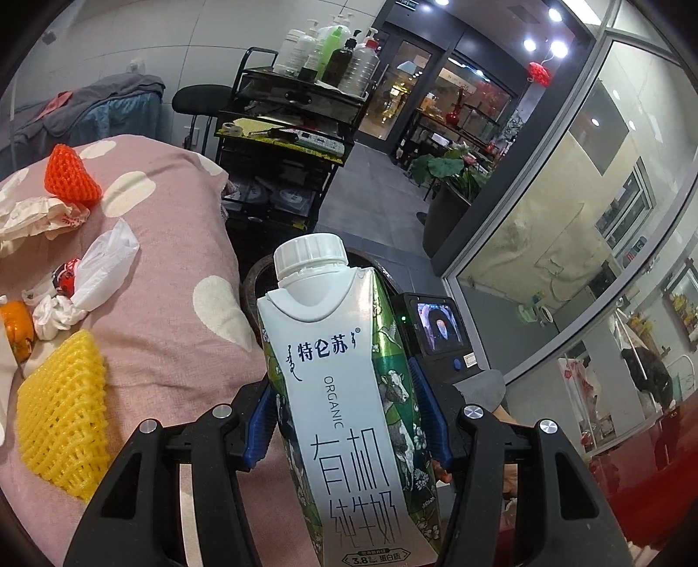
Operator: Which one is less deep in the scene, the spot at pixel column 263, row 90 or the spot at pixel column 363, row 330?
Robot: the spot at pixel column 363, row 330
Operator: depth check: the spot at pixel column 179, row 160 beyond the spot at pixel column 408, row 302? Yes or no?
Robot: yes
Operator: How far does the spot at pixel column 275, row 200 sit from the spot at pixel column 408, row 302 (inches)?
Robot: 24.7in
Operator: Distance of the spot at pixel column 424, row 146 from the lens (inches)?
Robot: 137.0in
Operator: Camera-to-spot at pixel column 407, row 510 range (inches)?
Robot: 2.7in
